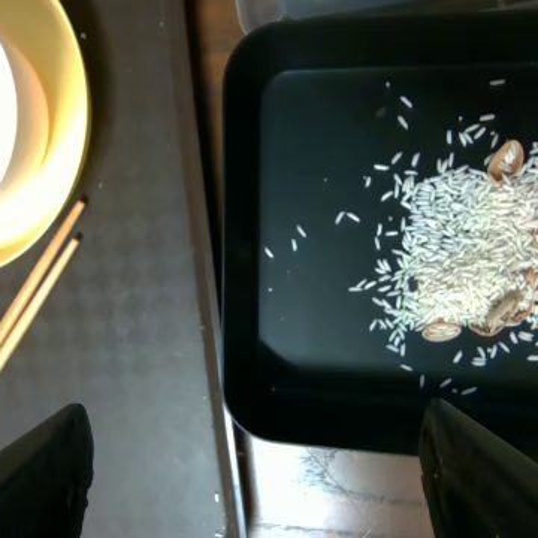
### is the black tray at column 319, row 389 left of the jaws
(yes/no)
No

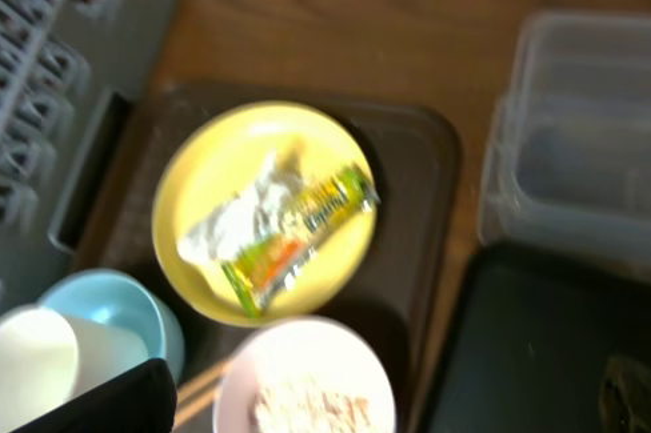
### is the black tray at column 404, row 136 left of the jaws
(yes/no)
No

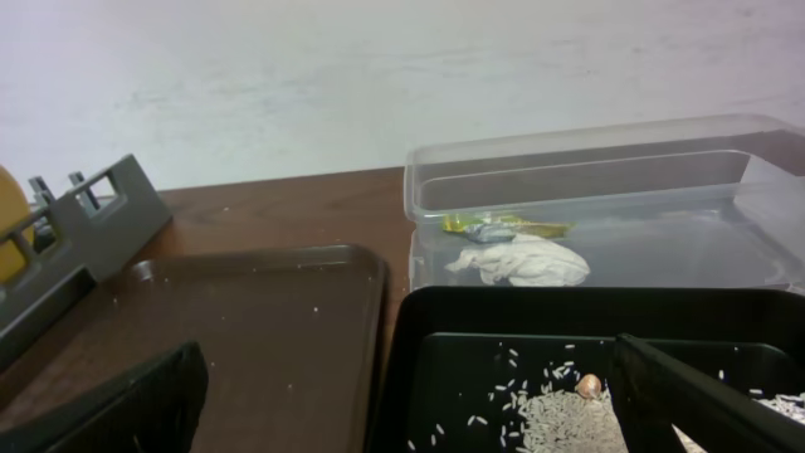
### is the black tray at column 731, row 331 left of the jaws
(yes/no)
No

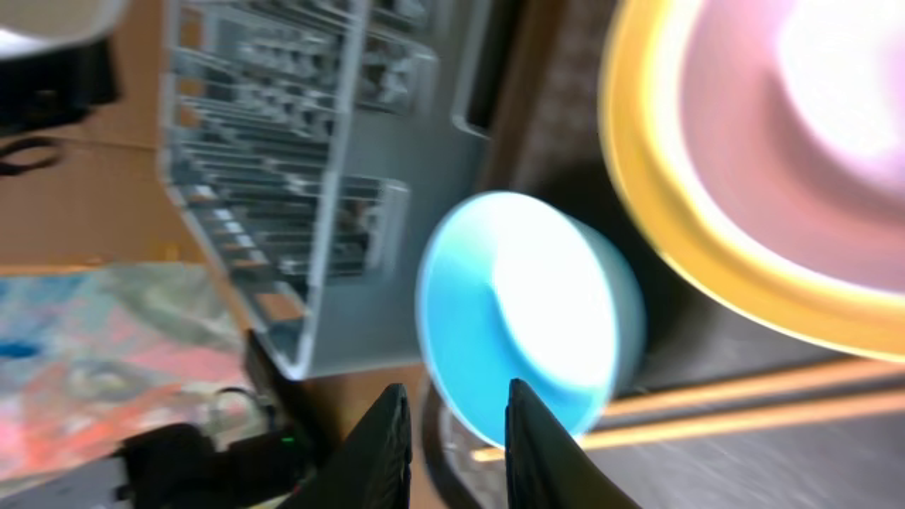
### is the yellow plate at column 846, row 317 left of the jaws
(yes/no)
No

